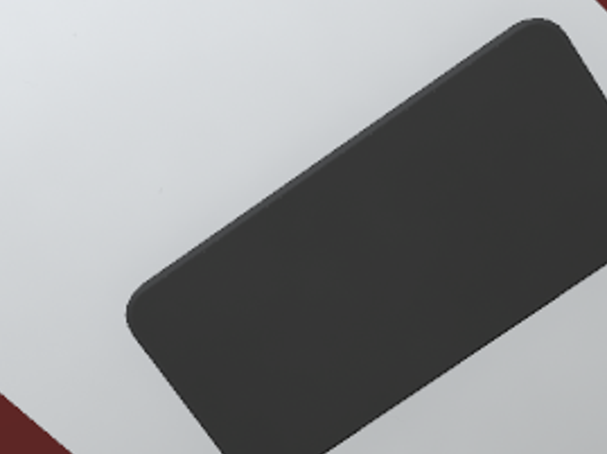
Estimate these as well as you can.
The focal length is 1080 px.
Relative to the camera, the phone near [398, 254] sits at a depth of 13.1 inches.
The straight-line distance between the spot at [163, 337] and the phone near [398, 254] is 3.0 inches.
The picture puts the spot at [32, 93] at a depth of 13.0 inches.
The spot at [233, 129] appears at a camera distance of 13.2 inches.
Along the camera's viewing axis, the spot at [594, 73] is 13.2 inches out.
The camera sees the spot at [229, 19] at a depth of 13.0 inches.
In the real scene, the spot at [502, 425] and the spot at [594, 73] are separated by 4.5 inches, point to point.
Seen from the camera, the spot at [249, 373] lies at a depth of 13.2 inches.
